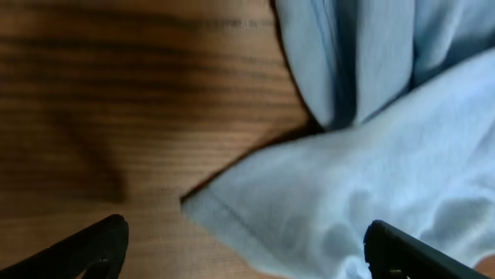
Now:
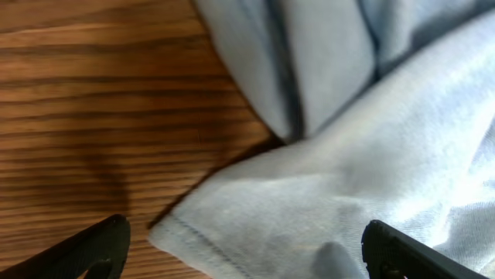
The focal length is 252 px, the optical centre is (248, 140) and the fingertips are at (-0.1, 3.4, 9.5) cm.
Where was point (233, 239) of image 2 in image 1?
[259, 216]
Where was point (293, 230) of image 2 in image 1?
[310, 211]
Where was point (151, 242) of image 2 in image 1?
[185, 213]
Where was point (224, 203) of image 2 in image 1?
[257, 182]
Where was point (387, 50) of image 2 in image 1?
[426, 60]
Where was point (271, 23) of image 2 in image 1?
[334, 20]
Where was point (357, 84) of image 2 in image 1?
[399, 87]
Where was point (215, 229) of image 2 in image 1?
[245, 206]
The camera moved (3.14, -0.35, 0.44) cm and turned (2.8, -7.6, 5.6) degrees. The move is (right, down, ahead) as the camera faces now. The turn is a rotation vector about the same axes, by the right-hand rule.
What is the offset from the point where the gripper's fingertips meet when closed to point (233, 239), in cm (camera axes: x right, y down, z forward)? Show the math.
In image 1: (259, 216)
Lens distortion: small
With the camera's turn undone = (259, 216) rotated by (-2.8, 7.6, -5.6) degrees = (302, 228)
Shift in x = 302 - 233 = 69 px
Pixels from centre = 302 - 248 = 54 px
Depth = (focal length * move right - pixels from centre * move ahead) / shift = (252 * 3.14 - 54 * 0.44) / 69 = (791.28 - 23.76) / 69 = 767.52 / 69 = 11.1 cm
Right of the camera = (x - centre x) * depth / focal length = (233 - 248) * 11.1 / 252 = -0.7 cm
Down from the camera = (y - centre y) * depth / focal length = (239 - 140) * 11.1 / 252 = 4.4 cm
From the fingertips = (right, down, depth) - fingertips = (-0.7, 4.4, 11.1) - (-0.1, 3.4, 9.5) = (-0.6, 1.0, 1.6) cm
If I closed now, would that point be between the fingertips? maybe
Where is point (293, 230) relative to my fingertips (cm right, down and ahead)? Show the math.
In image 1: (310, 211)
Lens distortion: small
With the camera's turn undone = (310, 211) rotated by (-2.8, 7.6, -5.6) degrees = (356, 220)
Shift in x = 356 - 293 = 63 px
Pixels from centre = 356 - 248 = 108 px
Depth = (focal length * move right - pixels from centre * move ahead) / shift = (252 * 3.14 - 108 * 0.44) / 63 = (791.28 - 47.52) / 63 = 743.76 / 63 = 11.8 cm
Right of the camera = (x - centre x) * depth / focal length = (293 - 248) * 11.8 / 252 = 2.1 cm
Down from the camera = (y - centre y) * depth / focal length = (230 - 140) * 11.8 / 252 = 4.2 cm
From the fingertips = (right, down, depth) - fingertips = (2.1, 4.2, 11.8) - (-0.1, 3.4, 9.5) = (2.2, 0.8, 2.3) cm
If I closed now, would that point be between the fingertips? no
